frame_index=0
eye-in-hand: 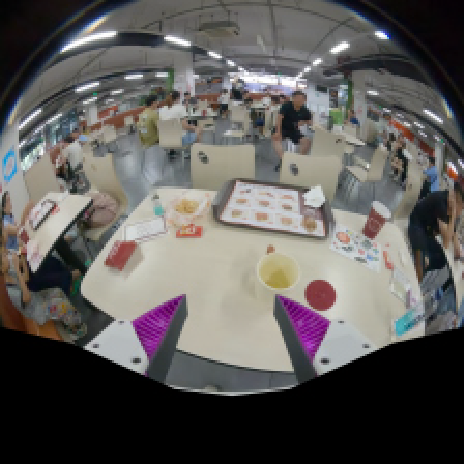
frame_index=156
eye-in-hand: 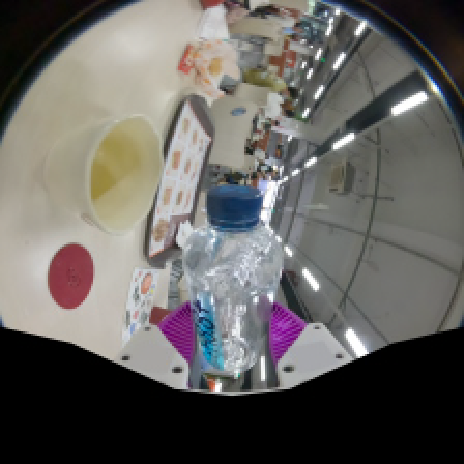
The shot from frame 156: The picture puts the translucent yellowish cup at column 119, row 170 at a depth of 15 centimetres.
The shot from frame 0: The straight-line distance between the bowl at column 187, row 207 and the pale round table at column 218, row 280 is 28 centimetres.
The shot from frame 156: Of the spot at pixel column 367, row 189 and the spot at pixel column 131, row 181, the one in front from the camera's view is the spot at pixel column 131, row 181.
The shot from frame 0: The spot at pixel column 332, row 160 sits 77 centimetres from the camera.
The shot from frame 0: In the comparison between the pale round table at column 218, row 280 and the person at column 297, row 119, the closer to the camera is the pale round table.
